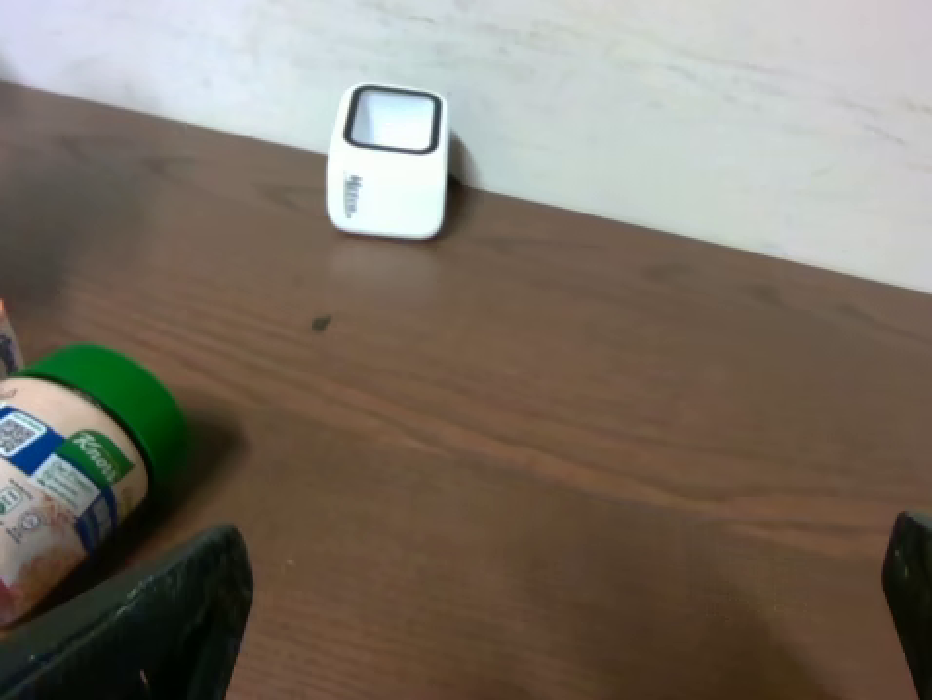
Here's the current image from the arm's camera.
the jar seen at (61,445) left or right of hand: Left.
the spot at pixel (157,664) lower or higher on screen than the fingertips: Lower.
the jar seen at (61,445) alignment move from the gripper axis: 6.6 inches to the left, 1.8 inches down.
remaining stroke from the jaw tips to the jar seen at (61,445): 4.1 inches.
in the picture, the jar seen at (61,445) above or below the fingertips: Above.
